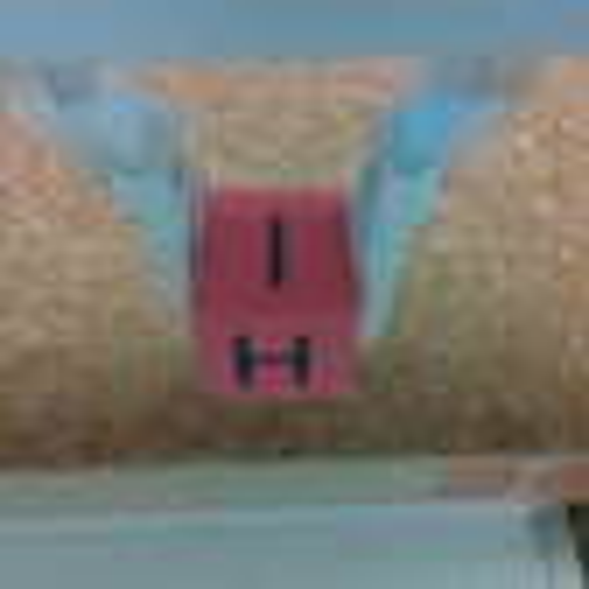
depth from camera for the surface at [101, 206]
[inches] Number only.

9.6

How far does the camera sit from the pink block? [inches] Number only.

6.4

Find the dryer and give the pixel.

Dryer not found.

